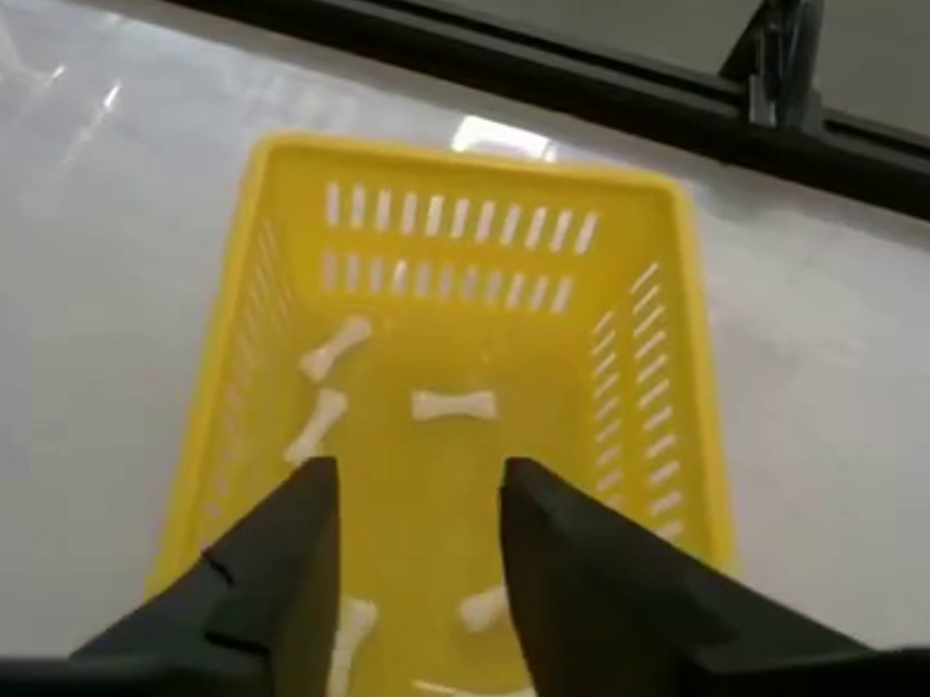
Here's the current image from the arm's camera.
(1) Left or right of the gripper: the yellow basket located at (648, 401)? Tell me briefly.
Solution: right
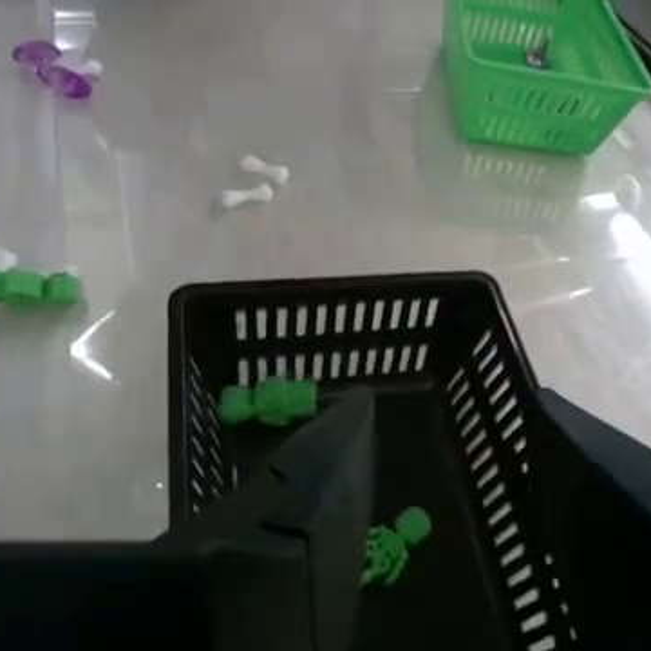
(2) Left or right of the gripper: the black basket located at (357, 362)? Tell me briefly.
Solution: left
